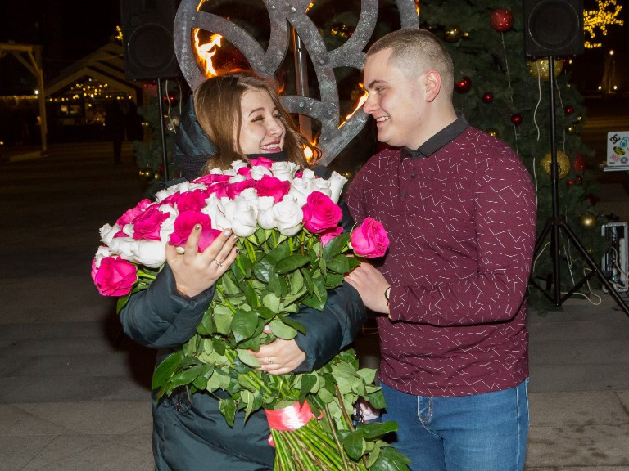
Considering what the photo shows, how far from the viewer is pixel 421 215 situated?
7.68 ft

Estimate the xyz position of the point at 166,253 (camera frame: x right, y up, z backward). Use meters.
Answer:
(-0.33, -0.04, -2.02)

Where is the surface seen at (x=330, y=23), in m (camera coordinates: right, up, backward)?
(0.13, 1.69, -7.13)

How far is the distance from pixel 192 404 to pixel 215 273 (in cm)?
45

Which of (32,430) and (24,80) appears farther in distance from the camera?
(24,80)

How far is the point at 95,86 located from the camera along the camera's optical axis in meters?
37.4

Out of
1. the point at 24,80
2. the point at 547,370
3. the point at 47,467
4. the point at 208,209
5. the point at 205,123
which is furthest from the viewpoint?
the point at 24,80

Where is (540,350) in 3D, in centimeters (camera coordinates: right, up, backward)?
(150, -76, -589)

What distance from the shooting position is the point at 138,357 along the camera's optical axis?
6.15 m

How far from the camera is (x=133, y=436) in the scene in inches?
186

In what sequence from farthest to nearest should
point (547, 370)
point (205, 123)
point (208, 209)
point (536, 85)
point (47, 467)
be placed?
1. point (536, 85)
2. point (547, 370)
3. point (47, 467)
4. point (205, 123)
5. point (208, 209)

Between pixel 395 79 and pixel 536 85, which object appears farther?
pixel 536 85

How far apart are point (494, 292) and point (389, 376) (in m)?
0.49

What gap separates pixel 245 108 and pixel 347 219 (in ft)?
1.49

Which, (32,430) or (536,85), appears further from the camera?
(536,85)

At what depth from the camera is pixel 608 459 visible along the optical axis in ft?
13.4

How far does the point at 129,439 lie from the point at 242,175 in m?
2.91

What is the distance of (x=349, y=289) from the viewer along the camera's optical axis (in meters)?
2.33

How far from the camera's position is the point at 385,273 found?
2.46m

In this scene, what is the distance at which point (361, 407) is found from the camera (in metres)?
2.49

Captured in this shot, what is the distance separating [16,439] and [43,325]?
246 cm

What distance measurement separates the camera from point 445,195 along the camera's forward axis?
89.7 inches

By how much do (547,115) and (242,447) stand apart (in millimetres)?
5393
